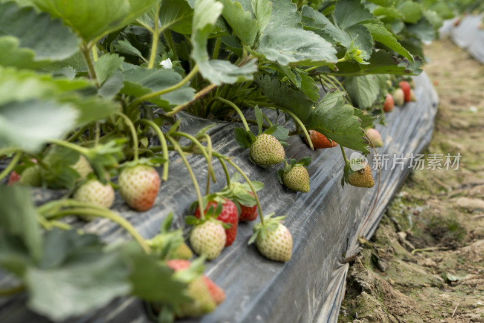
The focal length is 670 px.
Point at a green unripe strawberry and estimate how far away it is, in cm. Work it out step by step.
Pixel: (273, 239)
Endpoints: (264, 217), (285, 260)
Size in the image = √((285 − 264)² + (260 − 217)²) = 48 px
Physical size ≈ 3.8 cm
Depth = focal length × physical size / size in the image = 670 × 3.8 / 48 = 53.0 cm
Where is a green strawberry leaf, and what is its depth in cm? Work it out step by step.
Pixel: (296, 48)
Endpoints: (259, 43), (336, 53)
Size in the image = √((336 − 259)² + (53 − 43)²) = 78 px
Physical size ≈ 6.4 cm
Depth = focal length × physical size / size in the image = 670 × 6.4 / 78 = 55.0 cm
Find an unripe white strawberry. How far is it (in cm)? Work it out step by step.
Pixel: (139, 186)
Endpoints: (137, 165), (141, 210)
Size in the image = √((141 − 137)² + (210 − 165)²) = 45 px
Physical size ≈ 3.3 cm
Depth = focal length × physical size / size in the image = 670 × 3.3 / 45 = 49.1 cm
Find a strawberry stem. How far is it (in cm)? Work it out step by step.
Pixel: (99, 214)
Endpoints: (37, 209), (150, 249)
Size in the image = √((150 − 37)² + (249 − 209)²) = 120 px
Physical size ≈ 7.8 cm
Depth = focal length × physical size / size in the image = 670 × 7.8 / 120 = 43.5 cm
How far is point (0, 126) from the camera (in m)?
0.36
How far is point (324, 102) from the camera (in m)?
0.66
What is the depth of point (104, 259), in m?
0.39
